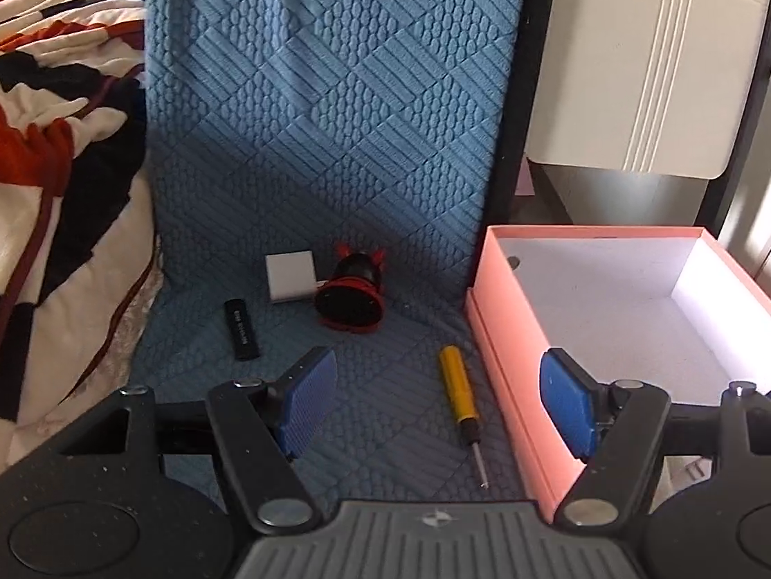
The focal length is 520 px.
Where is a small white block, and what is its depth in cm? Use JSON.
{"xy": [290, 278], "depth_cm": 54.9}
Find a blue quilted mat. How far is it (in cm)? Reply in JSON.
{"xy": [337, 79], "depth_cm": 46.6}
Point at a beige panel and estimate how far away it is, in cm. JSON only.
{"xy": [648, 52], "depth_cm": 49.7}
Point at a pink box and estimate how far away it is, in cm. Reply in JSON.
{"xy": [509, 364], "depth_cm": 47.1}
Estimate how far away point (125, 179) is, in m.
0.45
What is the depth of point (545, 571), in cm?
5.0
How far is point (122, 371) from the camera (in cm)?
41.2
